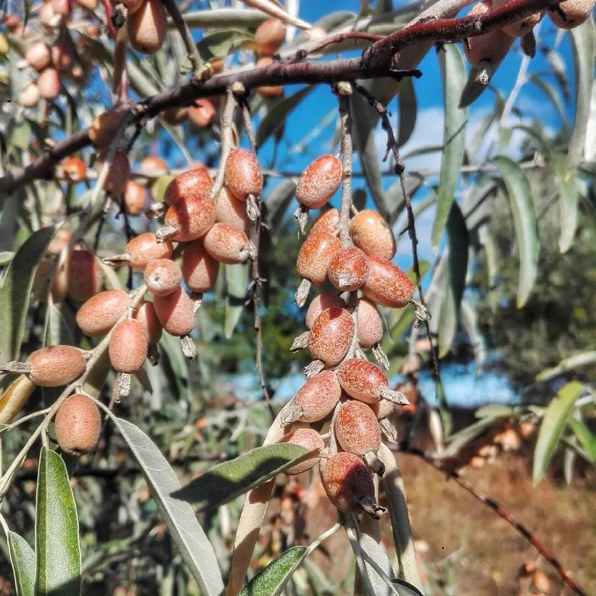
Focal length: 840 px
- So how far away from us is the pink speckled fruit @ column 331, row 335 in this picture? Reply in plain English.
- 15.3 cm.
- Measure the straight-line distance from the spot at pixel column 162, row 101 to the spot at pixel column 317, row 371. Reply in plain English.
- The distance is about 10.1 cm.
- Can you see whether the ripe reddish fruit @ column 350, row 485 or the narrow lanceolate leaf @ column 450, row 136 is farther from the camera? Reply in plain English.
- Looks like the narrow lanceolate leaf.
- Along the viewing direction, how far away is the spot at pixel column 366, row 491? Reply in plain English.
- 14.1 cm from the camera.
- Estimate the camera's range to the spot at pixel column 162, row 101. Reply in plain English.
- Estimated at 22.1 cm.
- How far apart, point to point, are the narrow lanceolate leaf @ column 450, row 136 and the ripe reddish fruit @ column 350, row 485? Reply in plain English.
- That's roughly 12.0 cm.
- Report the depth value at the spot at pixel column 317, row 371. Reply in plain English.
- Estimated at 15.5 cm.
